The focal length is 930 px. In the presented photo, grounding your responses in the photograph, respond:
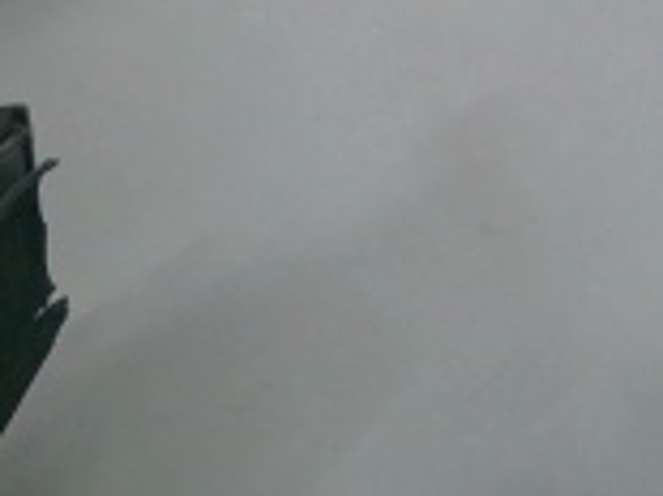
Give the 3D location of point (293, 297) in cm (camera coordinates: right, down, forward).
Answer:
(-0.6, 0.7, 13.7)

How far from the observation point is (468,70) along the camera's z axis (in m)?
0.160

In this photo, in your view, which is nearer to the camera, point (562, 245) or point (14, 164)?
point (14, 164)

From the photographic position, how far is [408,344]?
13.8 centimetres

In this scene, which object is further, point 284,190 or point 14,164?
point 284,190

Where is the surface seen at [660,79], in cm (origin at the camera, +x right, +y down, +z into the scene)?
(6.0, -3.1, 16.7)

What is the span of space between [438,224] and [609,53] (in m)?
0.051

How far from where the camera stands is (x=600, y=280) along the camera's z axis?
0.485 feet

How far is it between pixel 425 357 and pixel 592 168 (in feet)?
0.152

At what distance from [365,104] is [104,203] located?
0.150 feet

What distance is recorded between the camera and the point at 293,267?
13.9 centimetres

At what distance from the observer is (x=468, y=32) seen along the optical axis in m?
0.164

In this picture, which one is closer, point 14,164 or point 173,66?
point 14,164

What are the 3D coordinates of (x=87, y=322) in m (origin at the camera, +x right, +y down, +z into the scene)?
(-0.034, 0.010, 0.130)

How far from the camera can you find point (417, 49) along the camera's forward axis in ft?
0.524

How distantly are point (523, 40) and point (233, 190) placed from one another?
62 mm

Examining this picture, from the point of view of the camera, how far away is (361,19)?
160mm

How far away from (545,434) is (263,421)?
1.61 inches

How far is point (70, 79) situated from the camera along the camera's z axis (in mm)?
145

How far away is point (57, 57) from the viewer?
0.478ft

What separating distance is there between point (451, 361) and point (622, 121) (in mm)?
56
